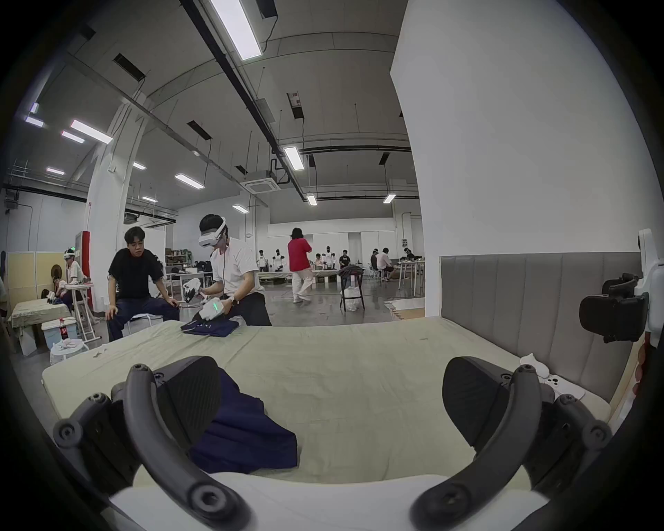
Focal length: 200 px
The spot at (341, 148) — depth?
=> Around 445 cm
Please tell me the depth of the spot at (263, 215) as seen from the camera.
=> Around 807 cm
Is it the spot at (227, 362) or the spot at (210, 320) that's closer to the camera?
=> The spot at (227, 362)
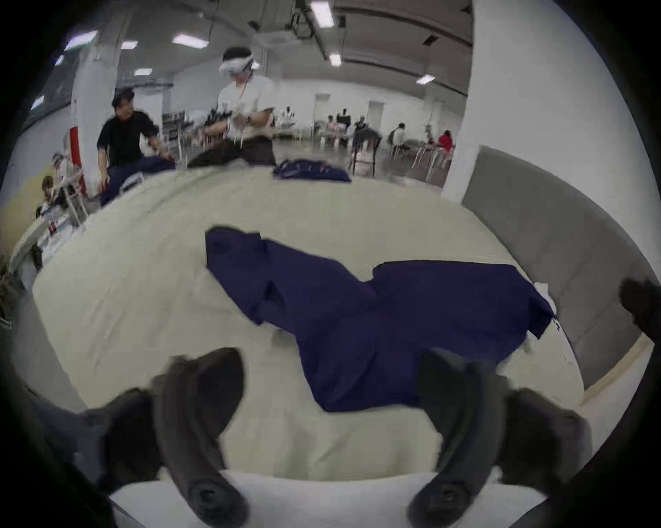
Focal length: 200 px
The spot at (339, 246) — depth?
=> Around 41 cm
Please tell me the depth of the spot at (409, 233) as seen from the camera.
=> Around 49 cm
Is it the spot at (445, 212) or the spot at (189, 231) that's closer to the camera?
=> The spot at (189, 231)
